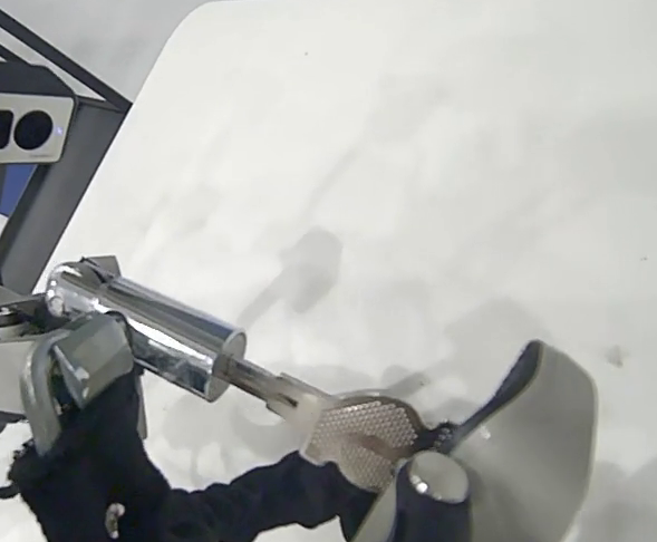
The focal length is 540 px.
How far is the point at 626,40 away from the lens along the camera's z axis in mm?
328

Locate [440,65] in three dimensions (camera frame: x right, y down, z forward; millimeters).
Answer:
(68, -133, 388)

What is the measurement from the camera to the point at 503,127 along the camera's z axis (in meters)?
0.346

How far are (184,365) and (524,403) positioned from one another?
6.4cm

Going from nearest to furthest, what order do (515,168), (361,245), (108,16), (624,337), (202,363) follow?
(202,363)
(624,337)
(515,168)
(361,245)
(108,16)

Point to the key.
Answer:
[358, 432]

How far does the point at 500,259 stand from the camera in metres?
0.316

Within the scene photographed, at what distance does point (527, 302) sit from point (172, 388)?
25.1cm

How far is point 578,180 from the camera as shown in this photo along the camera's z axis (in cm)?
31.3

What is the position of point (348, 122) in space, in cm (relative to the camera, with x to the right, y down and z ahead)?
(1.1, -10.7, 41.2)

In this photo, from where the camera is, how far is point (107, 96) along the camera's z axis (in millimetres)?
943

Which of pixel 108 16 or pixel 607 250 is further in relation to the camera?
pixel 108 16

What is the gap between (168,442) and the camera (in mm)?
382

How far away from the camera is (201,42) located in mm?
566

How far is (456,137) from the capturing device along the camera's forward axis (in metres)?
0.360

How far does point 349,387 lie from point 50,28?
3.354 meters

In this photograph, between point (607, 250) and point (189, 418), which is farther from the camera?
point (189, 418)

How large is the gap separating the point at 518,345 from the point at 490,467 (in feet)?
0.730
